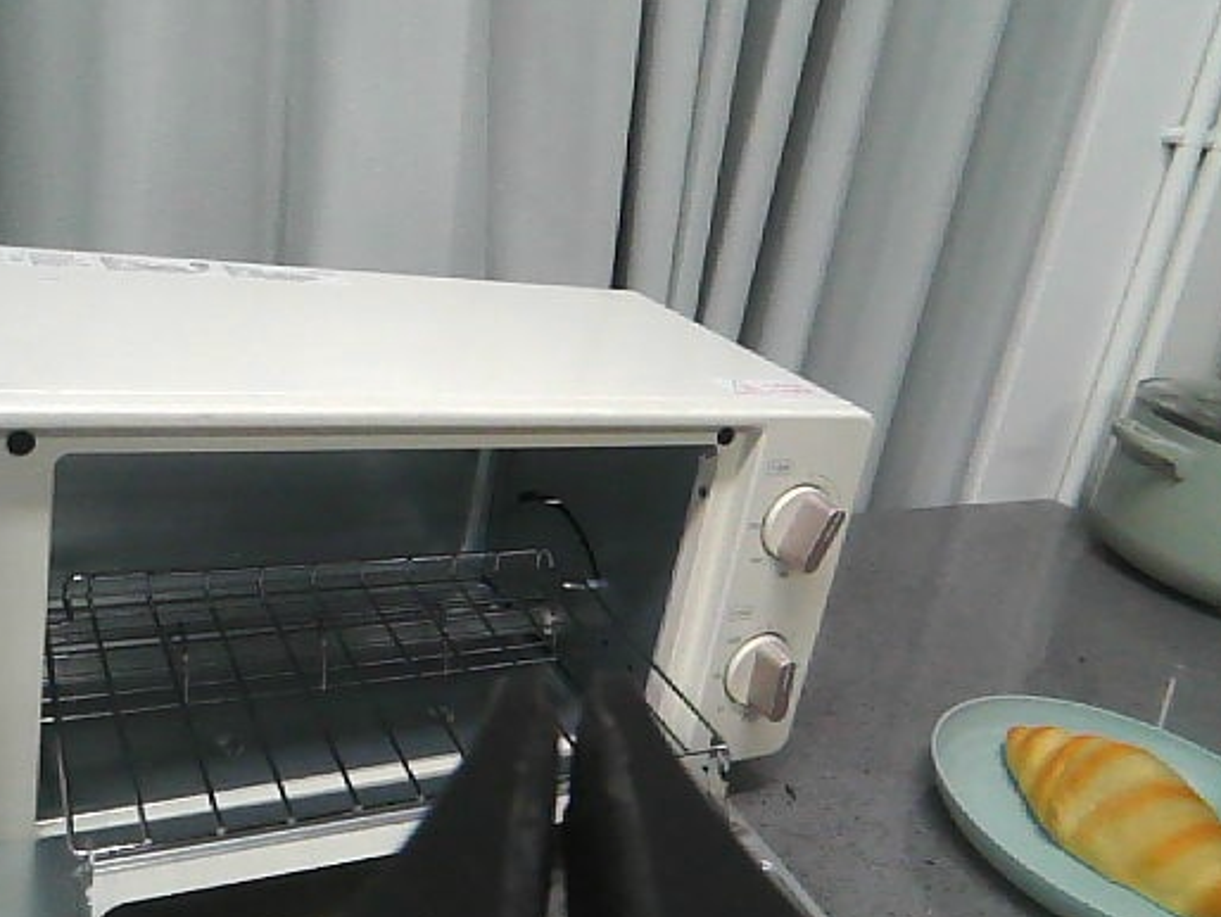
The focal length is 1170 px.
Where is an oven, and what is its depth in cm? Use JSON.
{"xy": [262, 511], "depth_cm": 62.7}
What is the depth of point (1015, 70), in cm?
91.5
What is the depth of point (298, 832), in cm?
43.3
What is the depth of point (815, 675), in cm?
69.9
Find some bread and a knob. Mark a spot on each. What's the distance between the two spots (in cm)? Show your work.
Bread: at (1101, 794), depth ≈ 57.7 cm
Knob: at (799, 528), depth ≈ 50.1 cm
Offset in the image plane ≈ 21.1 cm
Depth offset = 57.7 - 50.1 = 7.6 cm
Straight-line distance = √(offset in the image plane² + depth offset²) = √(21.1² + 7.6²) = 22.4 cm
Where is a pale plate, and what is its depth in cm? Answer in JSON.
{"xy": [979, 789], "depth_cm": 60.8}
